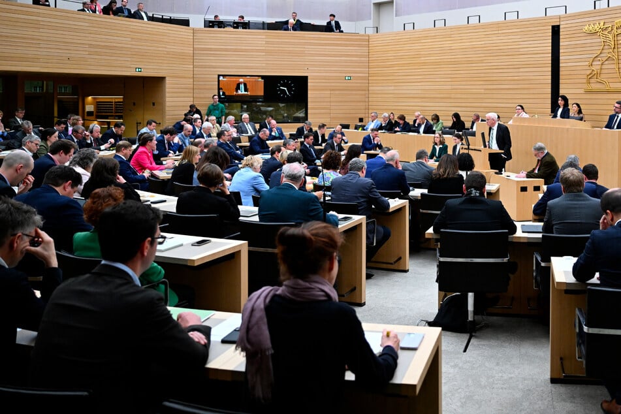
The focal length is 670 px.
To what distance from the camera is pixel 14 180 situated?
18.3 ft

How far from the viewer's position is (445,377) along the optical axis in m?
4.55

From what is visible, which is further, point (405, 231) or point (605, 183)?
point (605, 183)

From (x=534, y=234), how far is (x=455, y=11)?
16.1 m

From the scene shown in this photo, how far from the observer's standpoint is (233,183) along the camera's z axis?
25.9 feet

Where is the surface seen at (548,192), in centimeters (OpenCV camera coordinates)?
(234, -14, 661)

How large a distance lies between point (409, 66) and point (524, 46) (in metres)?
3.90

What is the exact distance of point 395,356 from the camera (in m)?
2.65

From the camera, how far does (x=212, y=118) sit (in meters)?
17.4

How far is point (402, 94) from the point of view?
20.7 meters

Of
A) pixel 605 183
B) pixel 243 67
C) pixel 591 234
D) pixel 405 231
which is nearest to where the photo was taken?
pixel 591 234

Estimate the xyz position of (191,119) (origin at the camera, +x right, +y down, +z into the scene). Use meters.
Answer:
(-3.01, -2.19, 16.88)

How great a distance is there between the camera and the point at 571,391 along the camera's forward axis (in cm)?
433

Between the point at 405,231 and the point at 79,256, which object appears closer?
the point at 79,256

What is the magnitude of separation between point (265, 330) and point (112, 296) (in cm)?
55

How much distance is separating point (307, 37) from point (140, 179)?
1312cm

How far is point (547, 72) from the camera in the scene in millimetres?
16859

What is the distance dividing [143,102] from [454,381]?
16657 mm

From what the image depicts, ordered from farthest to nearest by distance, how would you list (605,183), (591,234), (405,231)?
(605,183) → (405,231) → (591,234)

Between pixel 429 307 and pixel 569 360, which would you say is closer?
pixel 569 360

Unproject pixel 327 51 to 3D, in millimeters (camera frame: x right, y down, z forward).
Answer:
(537, -4903, 21188)

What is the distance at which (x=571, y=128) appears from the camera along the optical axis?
498 inches

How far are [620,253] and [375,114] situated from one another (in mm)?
15516
